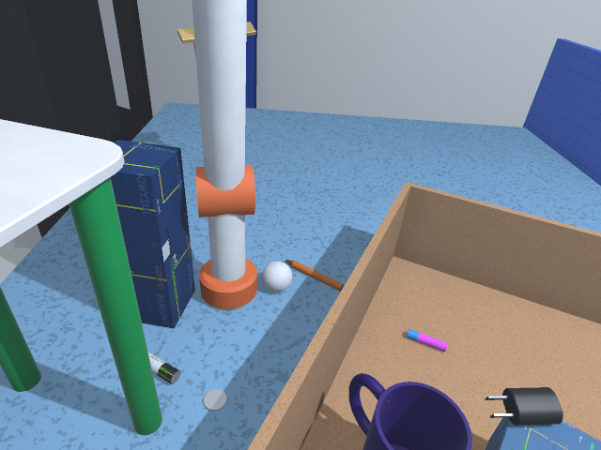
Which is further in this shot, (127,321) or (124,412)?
(124,412)

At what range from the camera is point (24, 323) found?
44.6cm

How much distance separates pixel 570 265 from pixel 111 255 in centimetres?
50.5

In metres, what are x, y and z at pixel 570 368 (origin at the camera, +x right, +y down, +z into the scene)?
(0.298, 0.159, 0.444)

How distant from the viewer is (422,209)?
21.12 inches

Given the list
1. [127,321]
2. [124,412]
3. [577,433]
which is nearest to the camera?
[127,321]

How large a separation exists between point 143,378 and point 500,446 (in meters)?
0.274

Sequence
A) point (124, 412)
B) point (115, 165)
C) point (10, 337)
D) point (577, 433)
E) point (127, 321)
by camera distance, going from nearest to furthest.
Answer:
point (115, 165) → point (127, 321) → point (577, 433) → point (10, 337) → point (124, 412)

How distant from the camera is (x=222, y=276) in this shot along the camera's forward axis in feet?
1.544

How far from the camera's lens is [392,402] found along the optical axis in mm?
317

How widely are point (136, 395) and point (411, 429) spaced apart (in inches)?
9.00

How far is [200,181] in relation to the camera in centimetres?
40.0

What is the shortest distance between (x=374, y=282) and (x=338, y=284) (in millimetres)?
60

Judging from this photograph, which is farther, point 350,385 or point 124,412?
point 124,412

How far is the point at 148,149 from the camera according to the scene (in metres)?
0.391

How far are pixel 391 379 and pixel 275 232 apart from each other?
0.290m

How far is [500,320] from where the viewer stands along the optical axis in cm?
49.9

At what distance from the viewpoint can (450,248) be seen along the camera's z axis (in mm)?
546

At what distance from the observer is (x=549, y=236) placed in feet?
1.579

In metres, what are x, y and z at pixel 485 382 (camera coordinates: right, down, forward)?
(0.195, 0.165, 0.422)

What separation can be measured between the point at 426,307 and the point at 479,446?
0.174m

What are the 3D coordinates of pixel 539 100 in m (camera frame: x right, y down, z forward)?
(0.643, -0.335, 1.083)
